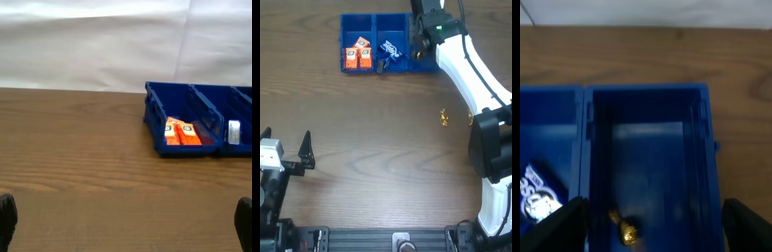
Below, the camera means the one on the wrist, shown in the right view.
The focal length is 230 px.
**Question:** If the gripper were to line up with the gold candy near x=623, y=225, would it shift left or right?
**Answer:** left

**Question:** What depth would a depth sensor at the camera report for the gold candy near x=623, y=225? Round it.
**Answer:** 21 cm

**Question:** In the picture from the camera on the wrist, what's the up/down difference between the gold candy near x=623, y=225 and the gripper's direction line? Round it.
**Answer:** down 11 cm

